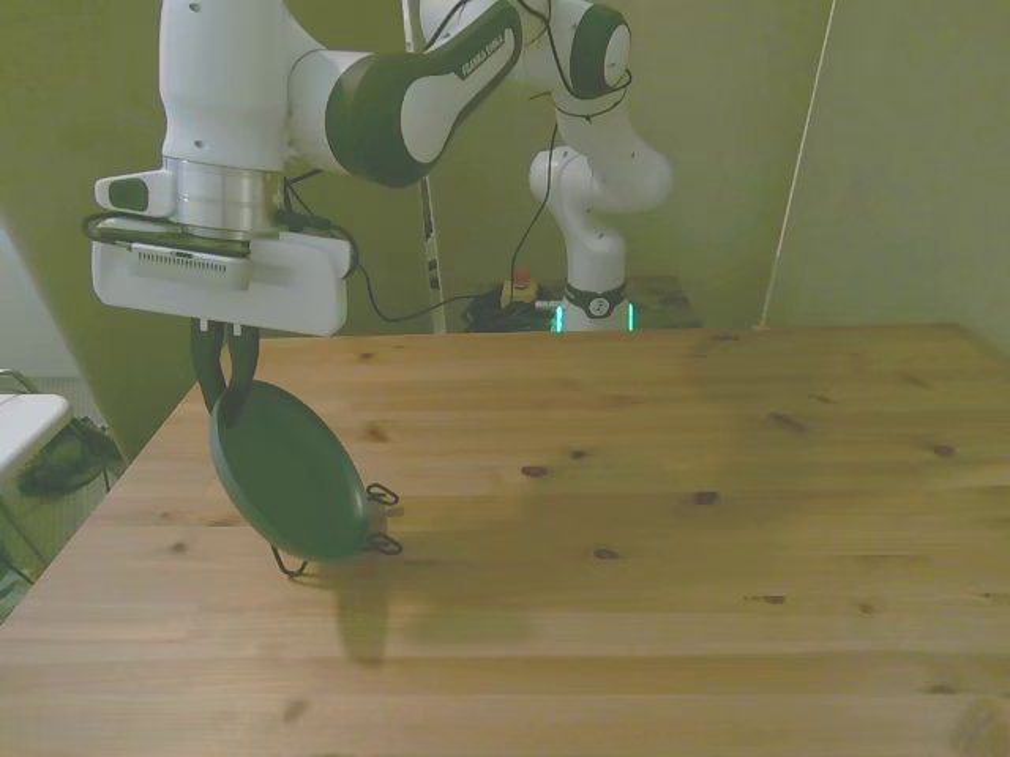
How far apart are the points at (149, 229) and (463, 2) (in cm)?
34.1
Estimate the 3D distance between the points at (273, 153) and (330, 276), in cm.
10.0
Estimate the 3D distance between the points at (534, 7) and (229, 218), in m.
0.413
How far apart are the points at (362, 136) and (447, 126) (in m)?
0.077
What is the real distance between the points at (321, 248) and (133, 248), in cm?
15.0
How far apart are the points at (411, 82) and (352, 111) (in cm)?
4.8
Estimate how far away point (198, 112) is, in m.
0.430
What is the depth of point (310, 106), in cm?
47.1
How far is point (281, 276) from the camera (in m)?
0.493
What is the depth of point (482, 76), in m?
0.538
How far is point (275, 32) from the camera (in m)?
0.439
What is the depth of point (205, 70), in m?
0.418
